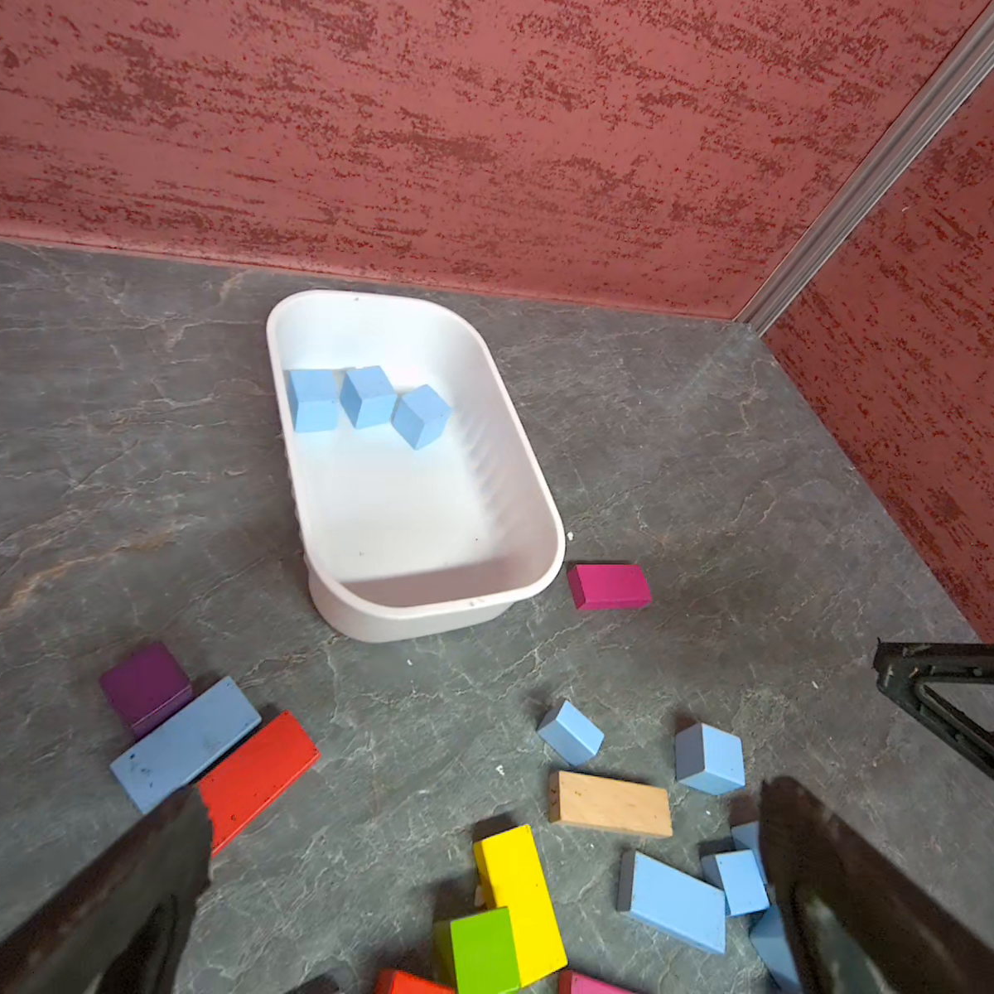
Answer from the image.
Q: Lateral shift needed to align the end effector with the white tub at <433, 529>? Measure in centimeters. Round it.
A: 4 left
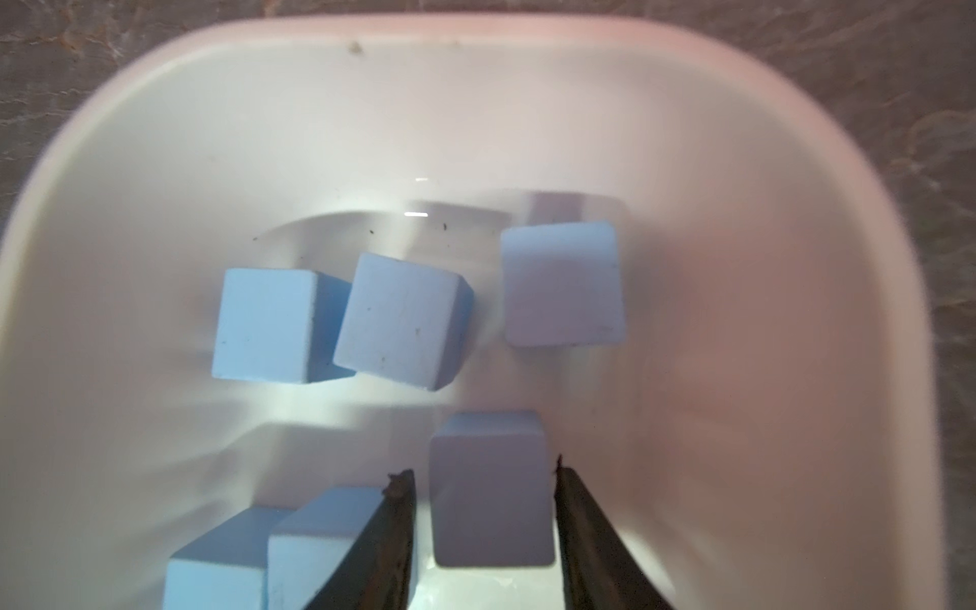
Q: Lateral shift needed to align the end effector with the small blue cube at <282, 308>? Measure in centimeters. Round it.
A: 6 left
